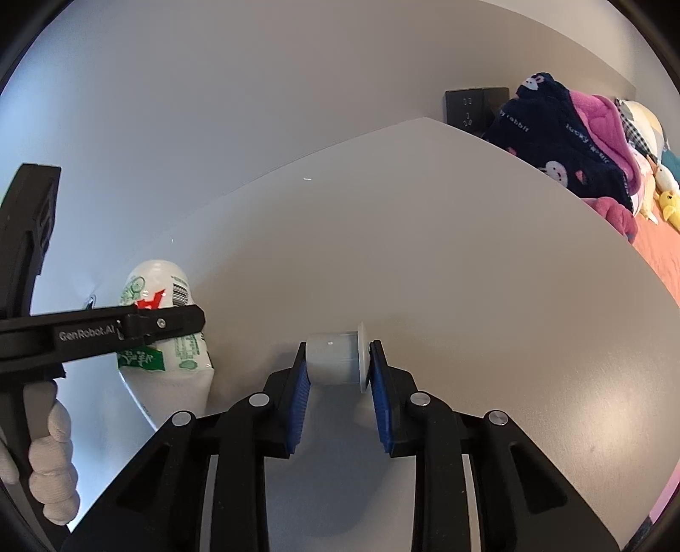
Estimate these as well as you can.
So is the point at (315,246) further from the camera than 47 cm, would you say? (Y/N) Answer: N
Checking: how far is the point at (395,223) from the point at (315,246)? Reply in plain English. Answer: Roughly 6.3 cm.
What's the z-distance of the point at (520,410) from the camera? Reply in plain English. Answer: The depth is 9.6 cm.
